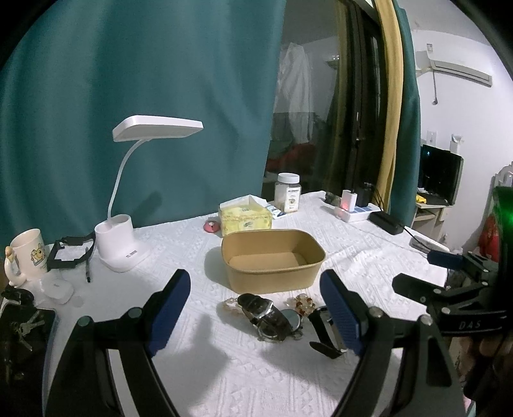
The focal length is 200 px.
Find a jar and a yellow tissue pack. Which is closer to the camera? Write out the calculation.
Jar: pixel (287, 189), depth ~ 56.3 cm
Yellow tissue pack: pixel (243, 213), depth ~ 45.6 cm
Compare the depths: 45.6 < 56.3
Answer: yellow tissue pack
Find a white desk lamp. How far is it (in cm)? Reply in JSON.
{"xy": [120, 249], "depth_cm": 32.6}
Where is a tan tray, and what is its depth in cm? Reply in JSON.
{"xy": [275, 259], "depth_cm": 37.3}
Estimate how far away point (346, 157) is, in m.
1.159
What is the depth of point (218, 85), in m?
0.379
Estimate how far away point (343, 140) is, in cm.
117.4
